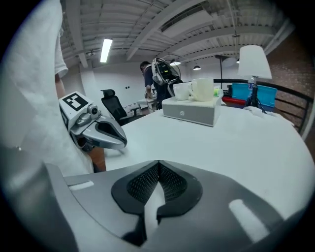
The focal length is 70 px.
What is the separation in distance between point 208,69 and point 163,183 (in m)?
5.991

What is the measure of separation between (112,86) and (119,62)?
128.2cm

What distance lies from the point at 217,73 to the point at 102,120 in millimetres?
5819

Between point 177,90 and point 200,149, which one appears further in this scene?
point 177,90

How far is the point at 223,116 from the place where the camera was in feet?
0.841

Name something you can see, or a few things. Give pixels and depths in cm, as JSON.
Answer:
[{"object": "cups", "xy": [202, 89], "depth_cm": 23.2}]

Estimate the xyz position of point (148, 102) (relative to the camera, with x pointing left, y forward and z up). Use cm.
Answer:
(18.8, 127.3, 39.7)

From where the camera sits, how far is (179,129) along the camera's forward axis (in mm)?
253

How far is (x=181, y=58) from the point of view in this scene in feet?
12.498

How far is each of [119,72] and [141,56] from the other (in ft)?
5.130

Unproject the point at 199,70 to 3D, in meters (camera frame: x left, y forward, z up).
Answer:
(-2.864, 4.044, 3.719)

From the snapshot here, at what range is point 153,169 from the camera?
0.280ft

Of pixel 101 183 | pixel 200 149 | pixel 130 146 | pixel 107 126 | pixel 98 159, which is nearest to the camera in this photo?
pixel 101 183

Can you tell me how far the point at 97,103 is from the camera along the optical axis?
102.44 inches

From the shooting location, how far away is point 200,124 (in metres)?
0.249

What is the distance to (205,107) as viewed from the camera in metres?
0.212

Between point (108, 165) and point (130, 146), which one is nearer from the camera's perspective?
point (108, 165)

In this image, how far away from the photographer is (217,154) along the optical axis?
0.422ft
